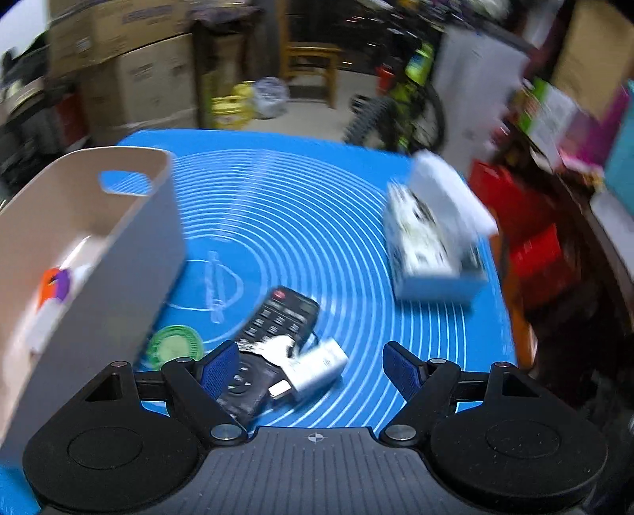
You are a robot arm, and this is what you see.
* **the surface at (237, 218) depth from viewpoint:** 13.9 inches.
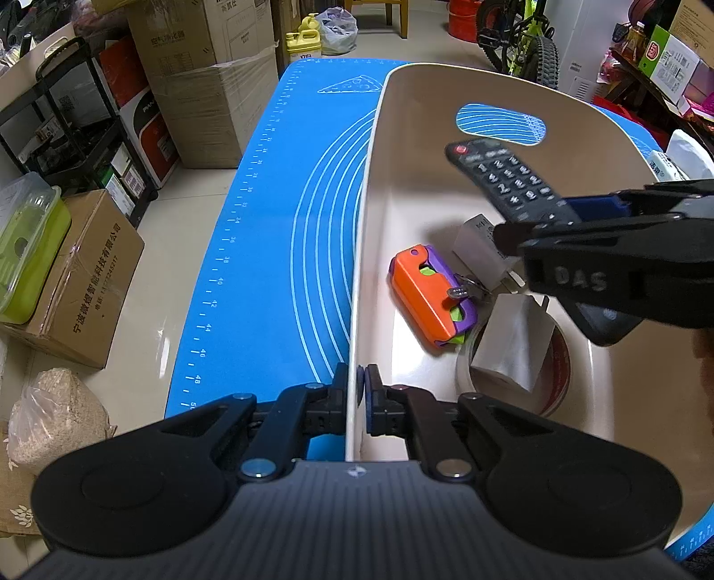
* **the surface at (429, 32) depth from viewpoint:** 63.6 inches.
